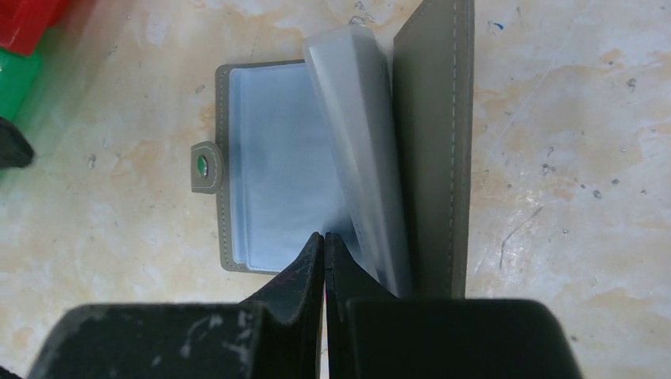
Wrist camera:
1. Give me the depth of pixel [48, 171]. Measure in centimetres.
21.2 cm
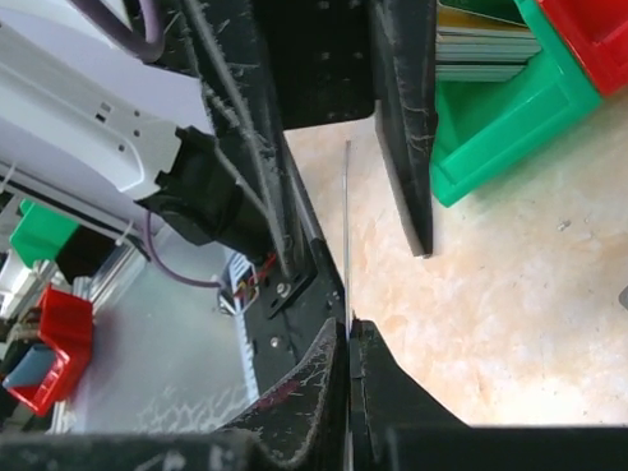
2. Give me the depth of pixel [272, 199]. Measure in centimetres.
14.7 cm
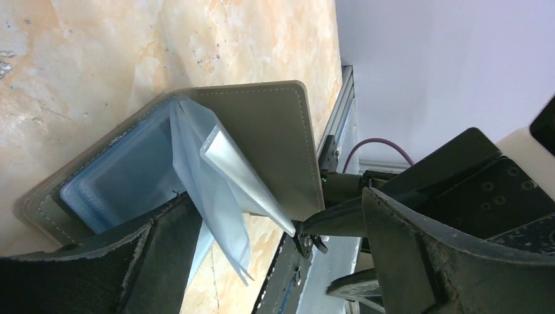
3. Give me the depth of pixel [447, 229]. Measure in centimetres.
9.0 cm
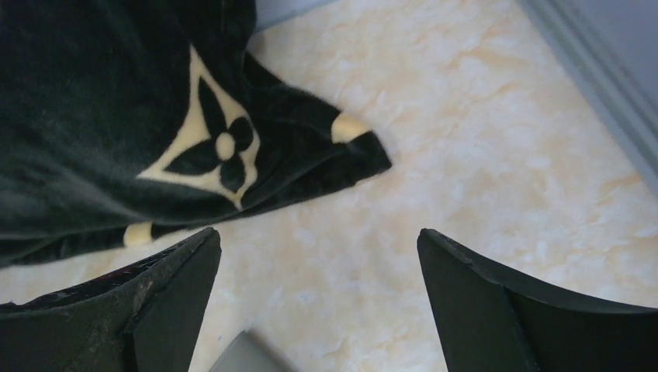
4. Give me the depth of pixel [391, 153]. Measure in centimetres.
34.0 cm
